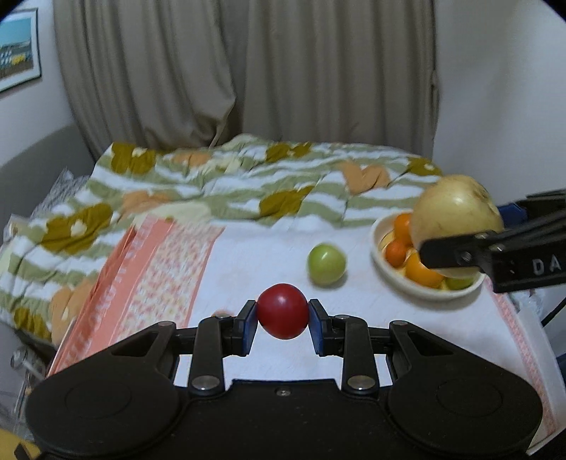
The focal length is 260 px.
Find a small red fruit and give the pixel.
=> (282, 310)
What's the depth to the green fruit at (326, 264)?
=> Maybe 13.5 in.
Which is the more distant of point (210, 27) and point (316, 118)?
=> It's point (316, 118).
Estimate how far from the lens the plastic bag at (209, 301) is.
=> This photo doesn't show any plastic bag.
